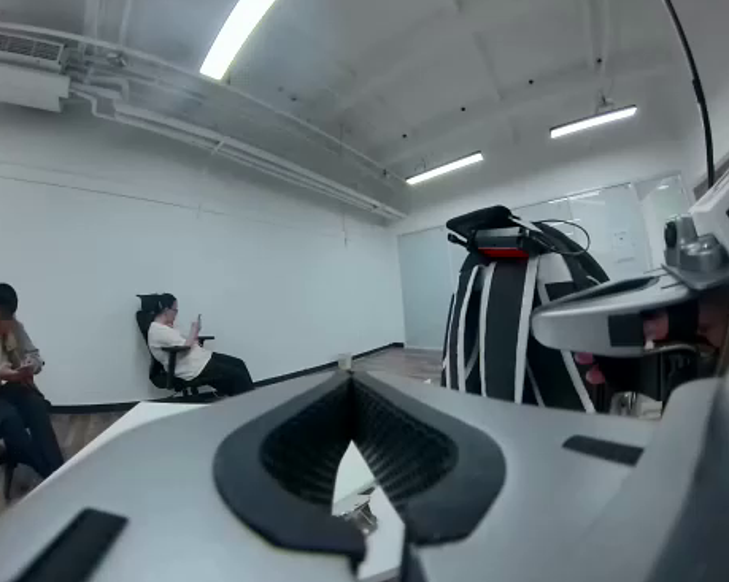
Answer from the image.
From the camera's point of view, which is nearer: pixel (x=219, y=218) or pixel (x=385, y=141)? Pixel (x=219, y=218)
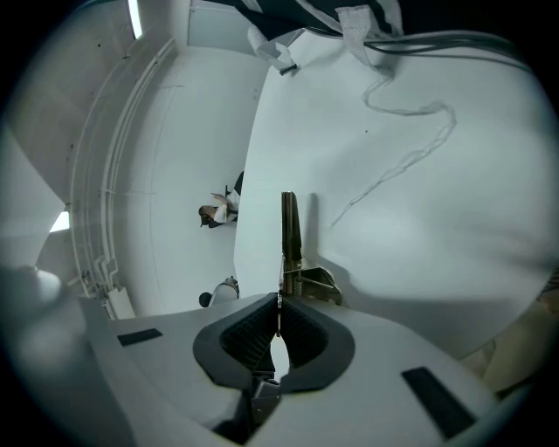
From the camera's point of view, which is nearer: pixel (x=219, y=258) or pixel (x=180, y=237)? Pixel (x=180, y=237)
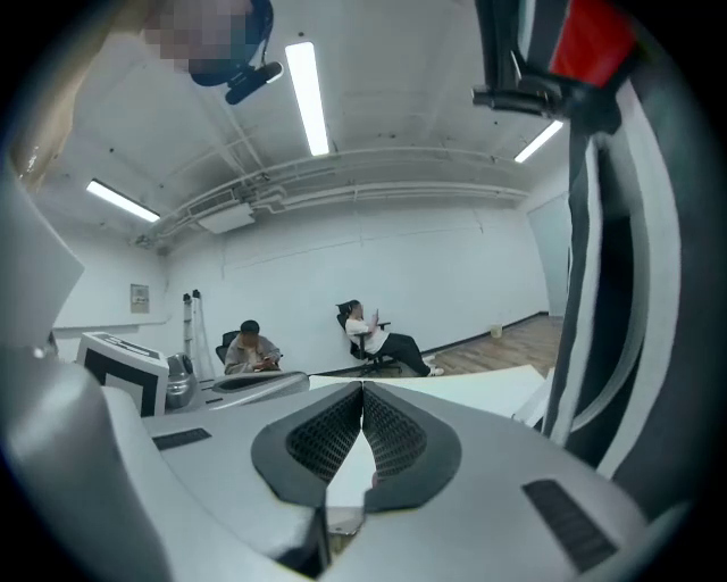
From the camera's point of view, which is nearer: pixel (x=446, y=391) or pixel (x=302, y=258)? Pixel (x=446, y=391)
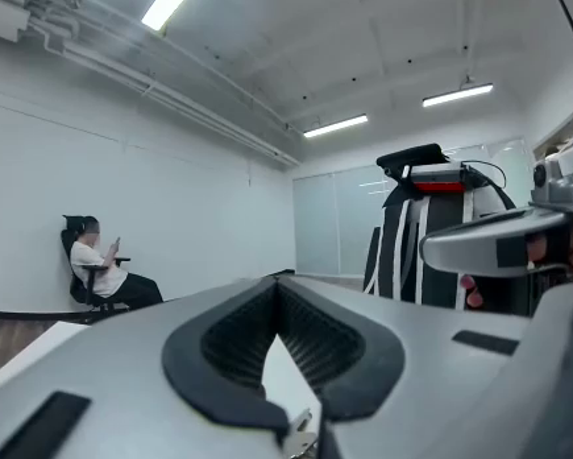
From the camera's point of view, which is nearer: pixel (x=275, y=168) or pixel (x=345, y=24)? Pixel (x=345, y=24)
